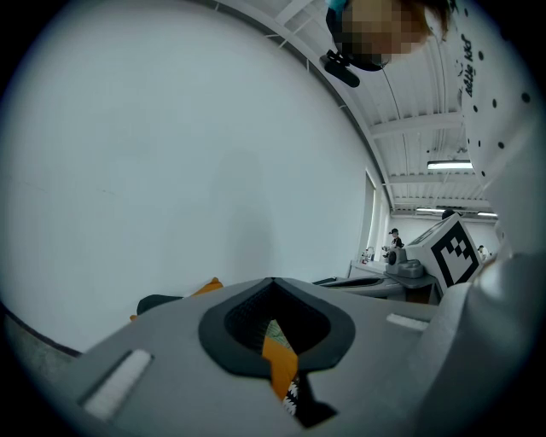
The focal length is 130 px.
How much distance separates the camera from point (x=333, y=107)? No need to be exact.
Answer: It's about 114 centimetres away.
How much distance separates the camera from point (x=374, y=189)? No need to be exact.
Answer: It's about 274 centimetres away.
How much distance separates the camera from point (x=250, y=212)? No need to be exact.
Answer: It's about 61 centimetres away.
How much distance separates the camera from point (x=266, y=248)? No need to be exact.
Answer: It's about 68 centimetres away.
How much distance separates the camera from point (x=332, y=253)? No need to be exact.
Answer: It's about 112 centimetres away.
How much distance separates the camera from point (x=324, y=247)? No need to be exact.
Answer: It's about 103 centimetres away.
